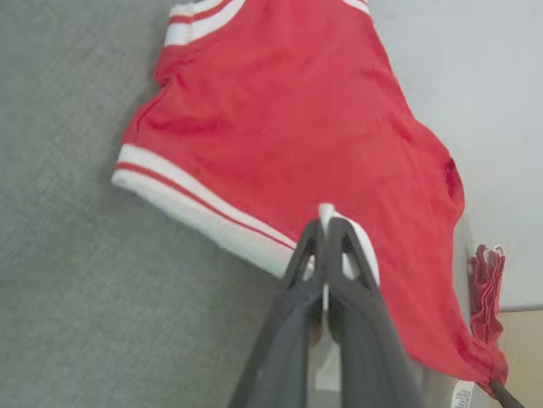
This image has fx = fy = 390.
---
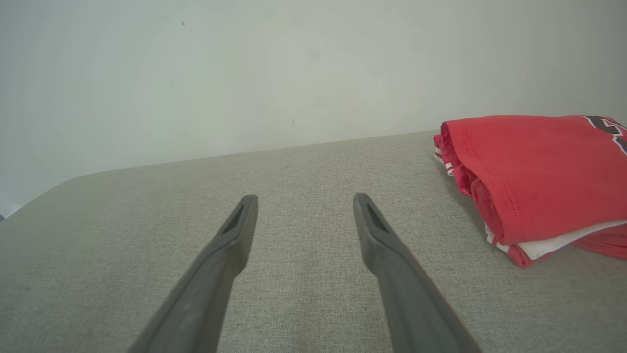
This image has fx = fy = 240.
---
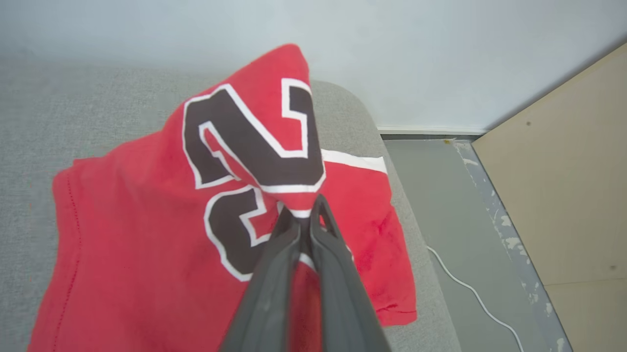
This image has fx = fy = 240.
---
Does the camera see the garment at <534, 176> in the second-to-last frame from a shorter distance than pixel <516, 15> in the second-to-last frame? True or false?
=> true
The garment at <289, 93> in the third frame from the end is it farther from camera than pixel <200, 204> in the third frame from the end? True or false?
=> true
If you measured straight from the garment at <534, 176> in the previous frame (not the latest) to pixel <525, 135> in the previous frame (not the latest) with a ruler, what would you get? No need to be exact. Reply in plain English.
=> About 3 inches.
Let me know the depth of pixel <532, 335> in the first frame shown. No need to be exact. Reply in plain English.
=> About 48 inches from the camera.
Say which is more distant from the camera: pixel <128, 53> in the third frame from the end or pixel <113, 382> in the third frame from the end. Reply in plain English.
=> My answer is pixel <128, 53> in the third frame from the end.
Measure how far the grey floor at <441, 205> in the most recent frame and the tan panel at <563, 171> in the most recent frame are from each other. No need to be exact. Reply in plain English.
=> Best guess: 14 inches.
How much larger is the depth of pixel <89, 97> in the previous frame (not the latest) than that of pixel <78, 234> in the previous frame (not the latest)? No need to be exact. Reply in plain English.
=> It's 10 inches deeper.
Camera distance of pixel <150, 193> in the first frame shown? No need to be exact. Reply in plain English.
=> 7 inches.
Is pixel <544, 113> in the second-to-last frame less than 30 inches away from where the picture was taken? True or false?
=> true
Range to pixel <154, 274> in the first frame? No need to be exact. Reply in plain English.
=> I'd estimate 7 inches.
